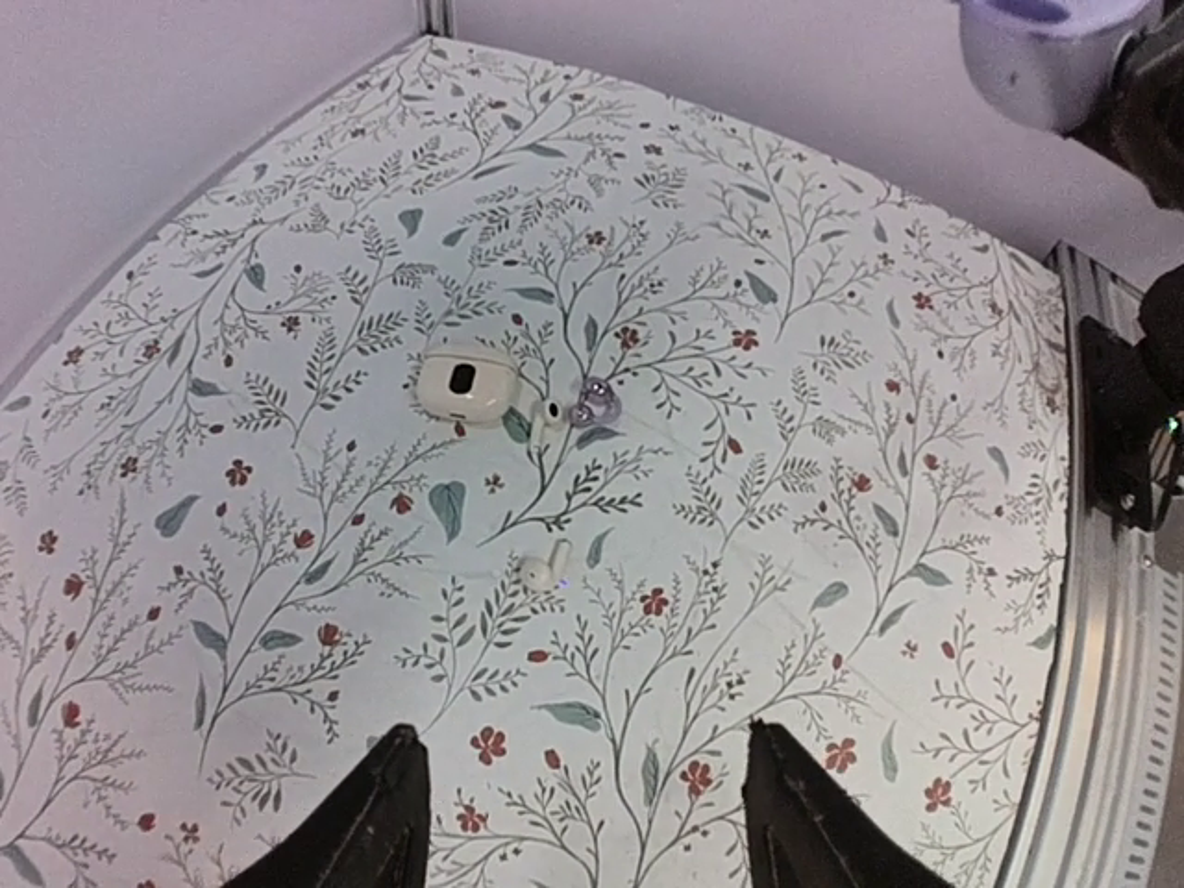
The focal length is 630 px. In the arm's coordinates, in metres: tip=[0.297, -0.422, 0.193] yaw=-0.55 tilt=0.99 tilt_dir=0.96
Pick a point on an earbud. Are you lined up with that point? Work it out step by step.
Earbud: pixel (541, 574)
Going straight down, the gripper lands at: (552, 768)
Offset right in the image ≈ -0.007 m
Offset up in the image ≈ 0.091 m
Image right, in the arm's axes = (cos(yaw), sin(yaw)) = (cos(-0.55), sin(-0.55)) = (0.853, -0.523)
Image up, in the arm's axes = (-sin(yaw), cos(yaw)) = (0.523, 0.853)
Move = offset right × image right + offset up × image up = -0.007 × (0.853, -0.523) + 0.091 × (0.523, 0.853) = (0.042, 0.081) m
Goal = tip + move = (0.297, -0.422) + (0.042, 0.081) = (0.339, -0.341) m
Length of the move = √(0.042² + 0.081²) = 0.091 m
Lined up (within 0.02 m)? 0.091 ≥ 0.02, so no
